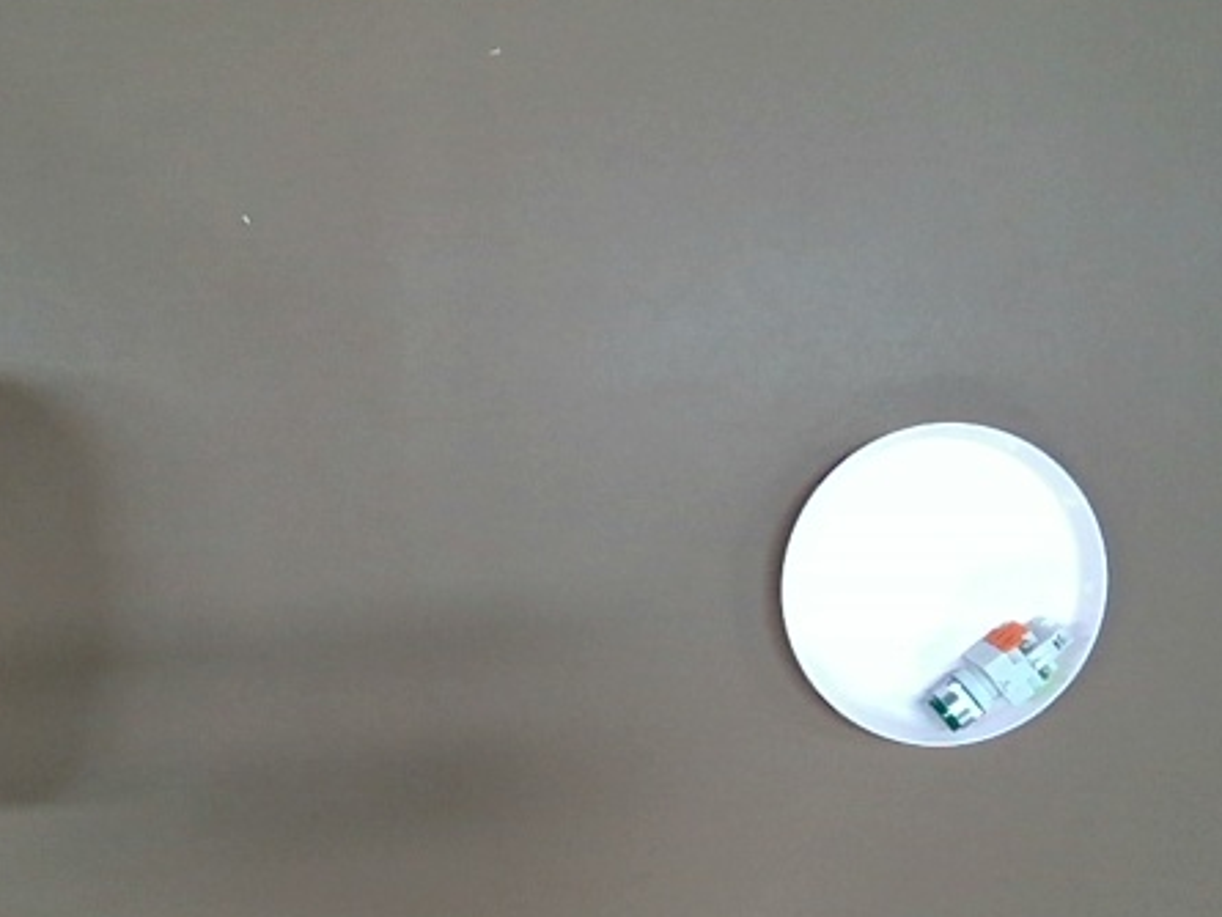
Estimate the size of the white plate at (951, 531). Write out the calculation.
Physical size ≈ 18.3 cm
Edges: (943, 424), (943, 745)
Size in the image = 745 - 424 = 321 px
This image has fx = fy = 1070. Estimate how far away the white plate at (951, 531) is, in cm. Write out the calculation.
Distance = focal length × physical size / size in the image = 1070 × 18.3 / 321 = 61.0 cm
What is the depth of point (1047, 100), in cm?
58.4
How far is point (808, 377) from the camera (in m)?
0.604
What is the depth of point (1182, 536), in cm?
61.1
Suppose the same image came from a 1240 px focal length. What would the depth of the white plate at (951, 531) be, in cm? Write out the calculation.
Distance = focal length × physical size / size in the image = 1240 × 18.3 / 321 = 70.7 cm
